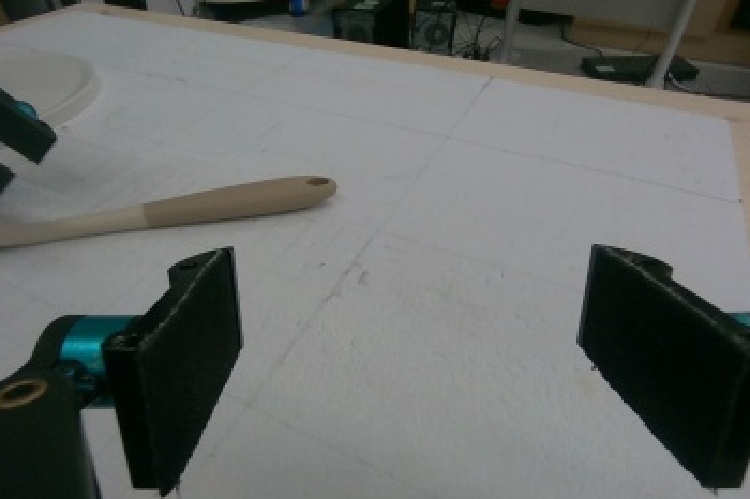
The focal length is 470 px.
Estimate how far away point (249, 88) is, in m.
0.44
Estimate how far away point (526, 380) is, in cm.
20.2
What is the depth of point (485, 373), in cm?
20.5
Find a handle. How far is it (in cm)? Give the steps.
Position in the image: (277, 195)
Endpoints: (144, 217), (334, 186)
Span in the image = sqrt((334 - 144)^2 + (217 - 186)^2) = 193 px
Actual span ≈ 11.6 cm
Depth = focal length * actual span / span in the image = 470 * 11.6 / 193 = 28.2 cm
